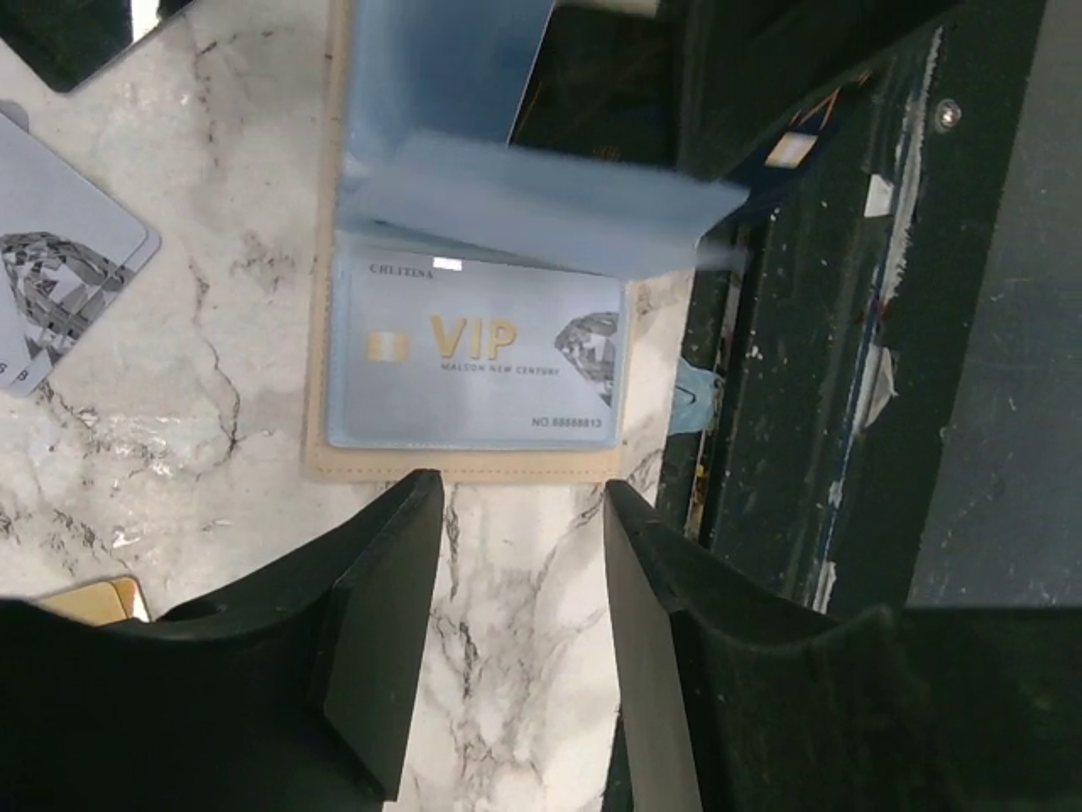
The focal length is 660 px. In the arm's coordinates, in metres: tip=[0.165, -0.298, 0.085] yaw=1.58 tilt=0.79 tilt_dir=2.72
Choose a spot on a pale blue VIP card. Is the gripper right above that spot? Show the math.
Pale blue VIP card: pixel (482, 362)
Going straight down, the gripper lands at: (451, 444)
Error right in the picture ≈ 0.010 m
Error up in the picture ≈ 0.024 m
Picture right, in the arm's axes = (cos(yaw), sin(yaw)) = (cos(1.58), sin(1.58)) = (-0.009, 1.000)
Picture up, in the arm's axes = (-sin(yaw), cos(yaw)) = (-1.000, -0.009)
Move = error right * picture right + error up * picture up = 0.010 * (-0.009, 1.000) + 0.024 * (-1.000, -0.009) = (-0.024, 0.010) m
Target = tip + move = (0.165, -0.298) + (-0.024, 0.010) = (0.141, -0.288) m
Distance to move = sqrt((-0.024)^2 + 0.010^2) = 0.026 m
Lined up (within 0.02 m)? 0.026 >= 0.02, so no
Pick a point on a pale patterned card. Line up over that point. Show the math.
Pale patterned card: pixel (51, 279)
Going straight down, the gripper lands at: (451, 444)
Error right in the picture ≈ -0.100 m
Error up in the picture ≈ 0.050 m
Picture right, in the arm's axes = (cos(yaw), sin(yaw)) = (cos(1.58), sin(1.58)) = (-0.009, 1.000)
Picture up, in the arm's axes = (-sin(yaw), cos(yaw)) = (-1.000, -0.009)
Move = error right * picture right + error up * picture up = -0.100 * (-0.009, 1.000) + 0.050 * (-1.000, -0.009) = (-0.049, -0.100) m
Target = tip + move = (0.165, -0.298) + (-0.049, -0.100) = (0.116, -0.398) m
Distance to move = sqrt((-0.049)^2 + (-0.100)^2) = 0.111 m
Lined up before the move (within 0.02 m)? 0.111 >= 0.02, so no
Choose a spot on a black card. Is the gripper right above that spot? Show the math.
Black card: pixel (68, 41)
Going straight down, the gripper lands at: (451, 444)
Error right in the picture ≈ -0.088 m
Error up in the picture ≈ 0.104 m
Picture right, in the arm's axes = (cos(yaw), sin(yaw)) = (cos(1.58), sin(1.58)) = (-0.009, 1.000)
Picture up, in the arm's axes = (-sin(yaw), cos(yaw)) = (-1.000, -0.009)
Move = error right * picture right + error up * picture up = -0.088 * (-0.009, 1.000) + 0.104 * (-1.000, -0.009) = (-0.103, -0.089) m
Target = tip + move = (0.165, -0.298) + (-0.103, -0.089) = (0.062, -0.387) m
Distance to move = sqrt((-0.103)^2 + (-0.089)^2) = 0.136 m
Lined up (within 0.02 m)? 0.136 >= 0.02, so no
